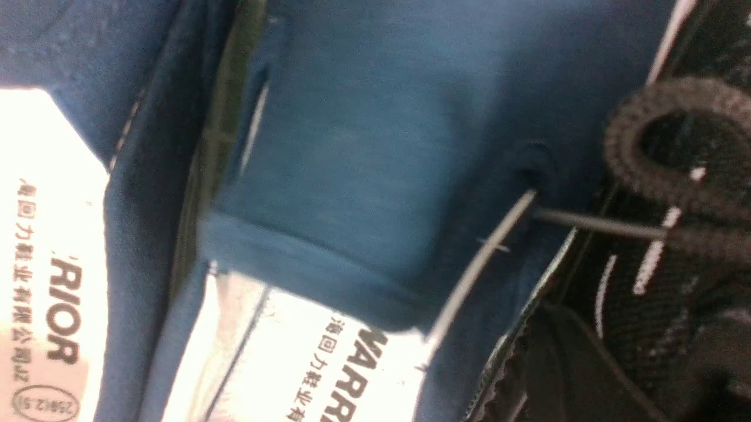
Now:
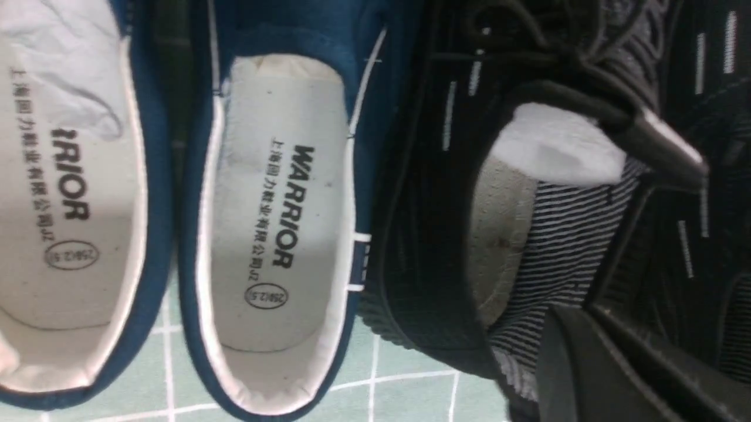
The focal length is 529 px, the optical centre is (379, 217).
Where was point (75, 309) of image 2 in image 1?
out of view
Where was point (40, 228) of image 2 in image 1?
[14, 363]
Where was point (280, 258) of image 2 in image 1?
out of view
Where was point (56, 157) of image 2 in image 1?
[51, 279]
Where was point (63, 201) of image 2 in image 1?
[49, 336]
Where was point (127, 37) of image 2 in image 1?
[107, 173]
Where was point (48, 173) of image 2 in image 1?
[38, 297]
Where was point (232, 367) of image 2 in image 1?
out of view
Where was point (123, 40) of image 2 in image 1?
[102, 176]
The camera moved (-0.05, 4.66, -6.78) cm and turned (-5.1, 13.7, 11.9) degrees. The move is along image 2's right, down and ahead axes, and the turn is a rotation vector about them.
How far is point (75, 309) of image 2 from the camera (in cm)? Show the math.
Same point in image 1: out of view, so can't triangulate
Depth by eye ≈ 19.2 cm
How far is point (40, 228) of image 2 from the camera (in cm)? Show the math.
Same point in image 1: (14, 363)
Lens distortion: small
Corrected for the turn = (14, 363) rotated by (5.1, -13.7, -11.9) degrees = (-152, 439)
Parallax in y = 439 − 228 = 211 px
Pixels from centre = 439 − 217 = 222 px
Depth = (focal length × move down − pixels from centre × move ahead) ÷ parallax = (529 × 4.66 − 222 × (-6.78)) ÷ 211 = (2465.14 − (-1505.16)) ÷ 211 = 3970.3 ÷ 211 = 18.8 cm
